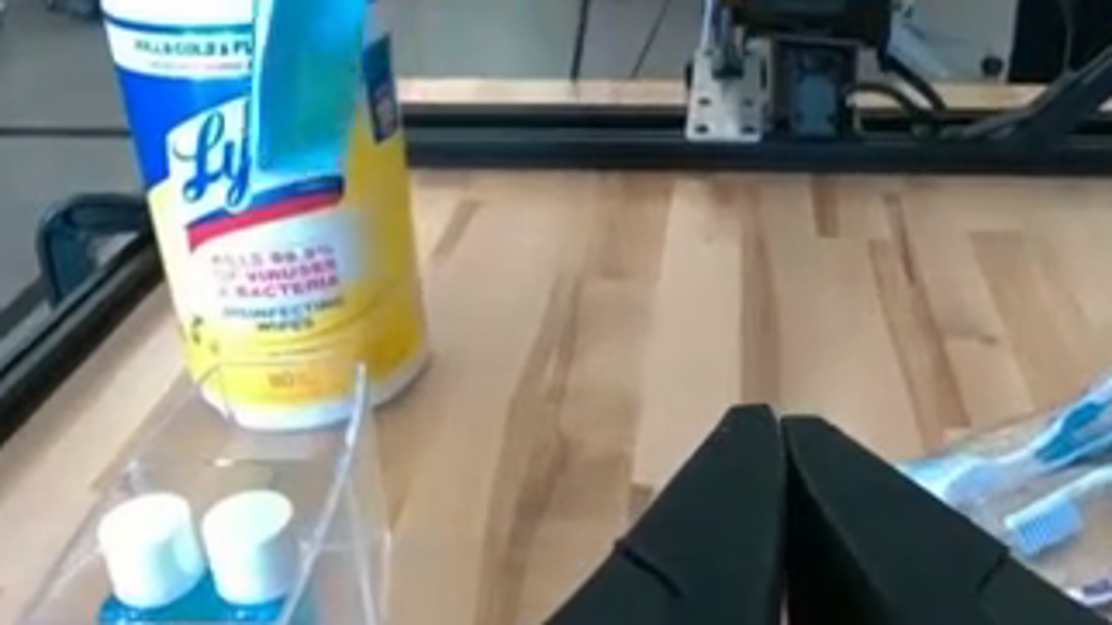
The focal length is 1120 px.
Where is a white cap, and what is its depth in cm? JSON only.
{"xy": [150, 540], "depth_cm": 29.6}
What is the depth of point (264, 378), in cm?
47.3
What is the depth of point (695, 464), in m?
0.092
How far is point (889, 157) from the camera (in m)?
0.737
